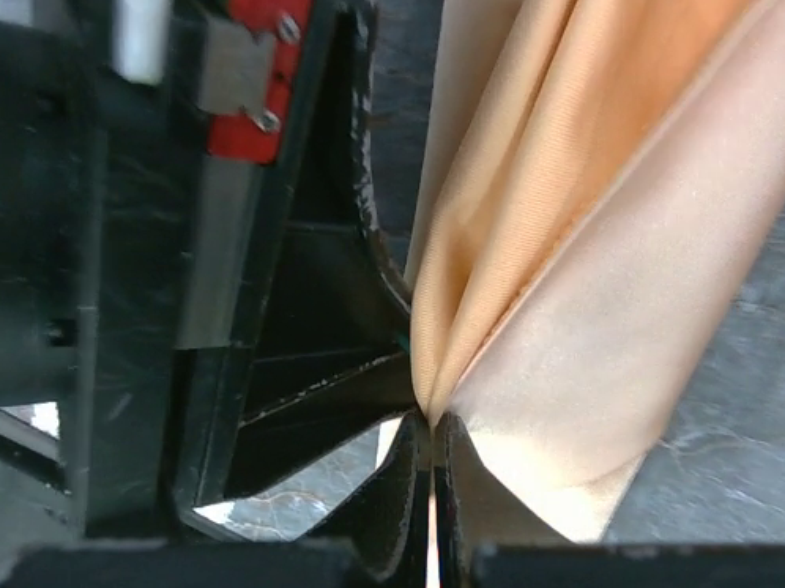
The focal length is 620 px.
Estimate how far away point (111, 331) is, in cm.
7.5
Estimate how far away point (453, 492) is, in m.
0.10
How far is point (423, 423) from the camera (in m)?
0.14
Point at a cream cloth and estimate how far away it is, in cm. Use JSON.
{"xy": [629, 119], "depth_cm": 12.9}
